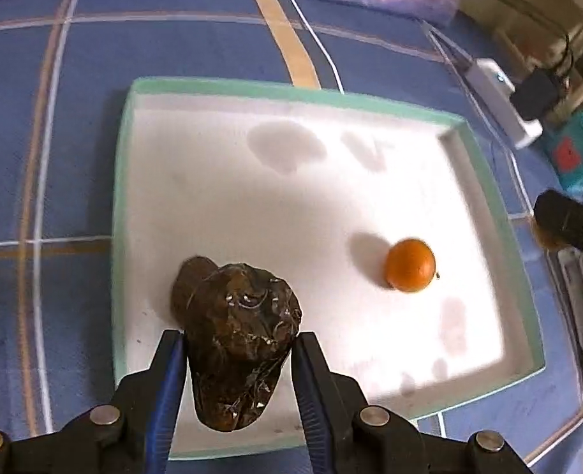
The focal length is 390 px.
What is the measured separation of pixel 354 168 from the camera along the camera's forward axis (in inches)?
11.44

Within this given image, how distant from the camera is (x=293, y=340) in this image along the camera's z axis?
11.1 cm

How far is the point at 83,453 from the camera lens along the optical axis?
0.06 meters

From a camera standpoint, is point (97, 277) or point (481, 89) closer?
point (97, 277)

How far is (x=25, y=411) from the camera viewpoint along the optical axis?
15.4 cm

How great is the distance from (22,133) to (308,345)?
0.789 ft

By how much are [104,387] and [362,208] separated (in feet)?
0.66

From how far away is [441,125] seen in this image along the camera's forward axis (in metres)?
0.33

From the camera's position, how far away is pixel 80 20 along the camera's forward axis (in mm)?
276

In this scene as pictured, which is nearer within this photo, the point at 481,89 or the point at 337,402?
the point at 337,402

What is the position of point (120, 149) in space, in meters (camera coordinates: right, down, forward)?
(-0.096, -0.050, 0.203)

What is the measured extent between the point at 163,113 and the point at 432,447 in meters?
0.26

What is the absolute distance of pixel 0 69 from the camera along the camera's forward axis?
0.751 ft

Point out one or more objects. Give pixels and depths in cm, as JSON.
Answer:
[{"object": "dark wrinkled fruit", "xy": [236, 350], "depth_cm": 10.0}, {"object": "white tray", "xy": [291, 172], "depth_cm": 26.9}]

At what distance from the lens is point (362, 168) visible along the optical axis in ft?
0.96

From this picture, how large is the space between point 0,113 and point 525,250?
457mm

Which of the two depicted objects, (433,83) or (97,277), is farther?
(433,83)

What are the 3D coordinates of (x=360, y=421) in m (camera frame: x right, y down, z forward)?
(0.015, 0.038, 0.075)
